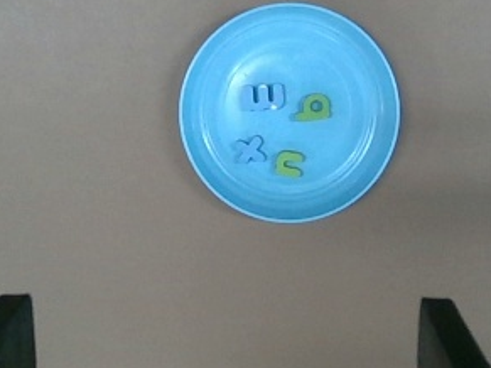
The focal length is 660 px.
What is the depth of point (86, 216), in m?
0.618
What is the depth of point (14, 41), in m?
0.608
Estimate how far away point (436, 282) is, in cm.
63.0
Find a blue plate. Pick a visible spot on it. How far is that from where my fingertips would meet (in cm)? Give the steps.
Where the fingertips would meet: pixel (225, 335), depth ≈ 16.4 cm
Blue plate: pixel (289, 102), depth ≈ 61.1 cm
Ahead = object depth - fingertip depth = 61.1 - 16.4 = 44.7 cm
Right of the fingertips ≈ 3.1 cm
Down from the fingertips ≈ -4.9 cm
Distance = √(ahead² + right² + down²) = √(44.7² + 3.1² + (-4.9)²) = 45.1 cm
